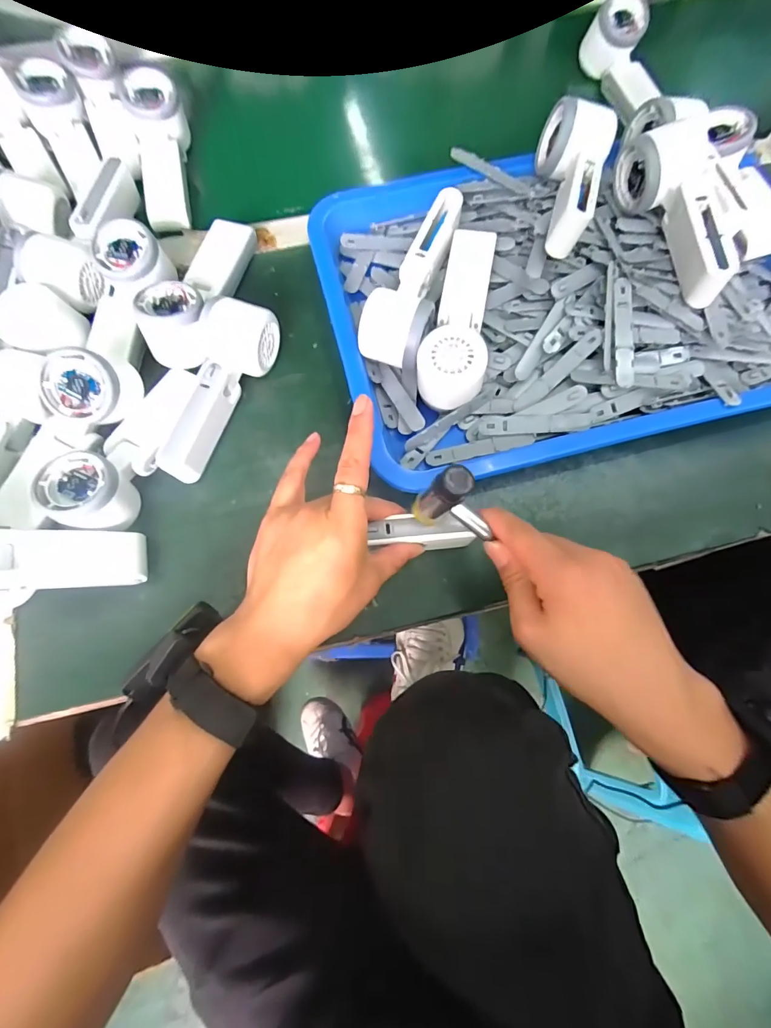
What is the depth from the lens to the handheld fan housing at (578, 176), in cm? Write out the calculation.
Opposite edges: (591, 101), (548, 256)
True size across the line of sight ≈ 14.8 cm
Size in the image = sqrt((591 - 548)^2 + (256 - 101)^2) = 161 px
Focal length ≈ 420 px
Distance from the camera = focal length * true size / size in the image = 420 * 14.8 / 161 = 38.6 cm
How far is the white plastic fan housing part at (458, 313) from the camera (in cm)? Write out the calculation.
Opposite edges: (459, 229), (447, 412)
True size across the line of sight ≈ 16.3 cm
Size in the image = sqrt((459 - 447)^2 + (412 - 229)^2) = 183 px
Distance from the camera = focal length * true size / size in the image = 420 * 16.3 / 183 = 37.4 cm
